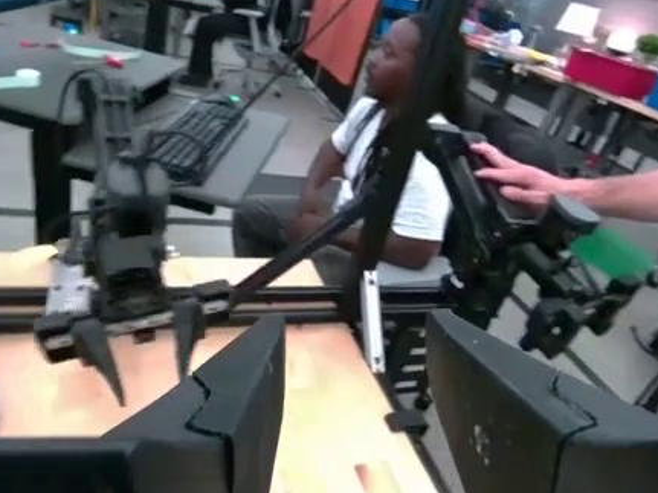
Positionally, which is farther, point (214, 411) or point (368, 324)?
point (368, 324)

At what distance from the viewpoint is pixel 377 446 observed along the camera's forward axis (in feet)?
2.056

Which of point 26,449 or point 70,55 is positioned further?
point 70,55

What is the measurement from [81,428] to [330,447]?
0.288 metres

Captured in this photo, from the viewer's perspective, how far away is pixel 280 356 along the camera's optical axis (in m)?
0.094

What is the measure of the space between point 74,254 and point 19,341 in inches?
6.16

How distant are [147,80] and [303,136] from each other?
270.9cm

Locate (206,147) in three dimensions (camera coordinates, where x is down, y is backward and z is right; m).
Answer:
(-0.216, -1.063, -0.267)

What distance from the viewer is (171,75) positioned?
1293mm

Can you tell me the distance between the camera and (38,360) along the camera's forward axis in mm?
592

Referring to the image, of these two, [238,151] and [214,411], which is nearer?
[214,411]

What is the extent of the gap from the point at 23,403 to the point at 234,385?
0.594 metres

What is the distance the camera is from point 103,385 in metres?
0.589

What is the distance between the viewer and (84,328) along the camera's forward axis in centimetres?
43.1

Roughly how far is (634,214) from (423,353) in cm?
41.9

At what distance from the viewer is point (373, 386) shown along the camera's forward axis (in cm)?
71.5

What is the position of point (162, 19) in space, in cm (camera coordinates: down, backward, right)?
(-151.3, -320.4, -110.9)

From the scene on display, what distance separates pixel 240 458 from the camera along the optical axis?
0.216 ft

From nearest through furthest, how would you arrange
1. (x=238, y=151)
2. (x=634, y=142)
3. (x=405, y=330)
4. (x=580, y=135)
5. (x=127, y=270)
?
1. (x=127, y=270)
2. (x=405, y=330)
3. (x=238, y=151)
4. (x=634, y=142)
5. (x=580, y=135)

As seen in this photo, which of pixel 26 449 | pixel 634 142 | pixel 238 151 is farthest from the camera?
pixel 634 142

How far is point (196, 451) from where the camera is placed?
51 mm

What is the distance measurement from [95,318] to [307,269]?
50.7cm

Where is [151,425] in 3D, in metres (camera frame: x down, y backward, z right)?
(0.022, -0.060, -0.022)
